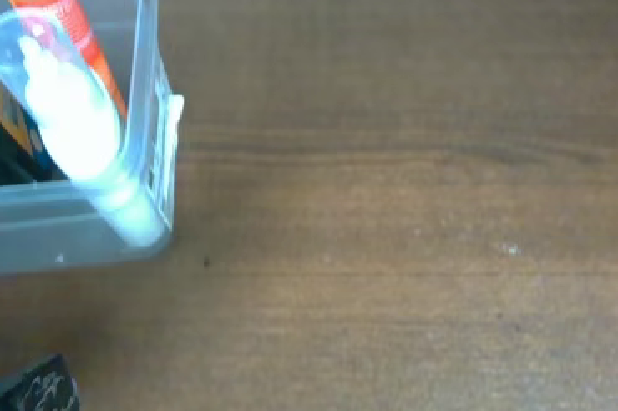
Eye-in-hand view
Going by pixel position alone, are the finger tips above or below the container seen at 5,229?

Below.

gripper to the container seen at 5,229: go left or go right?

Left.

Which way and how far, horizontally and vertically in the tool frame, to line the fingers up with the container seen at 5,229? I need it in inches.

6.2 inches left / 2.2 inches down.

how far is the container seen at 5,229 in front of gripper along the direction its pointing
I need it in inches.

~6.0 inches.

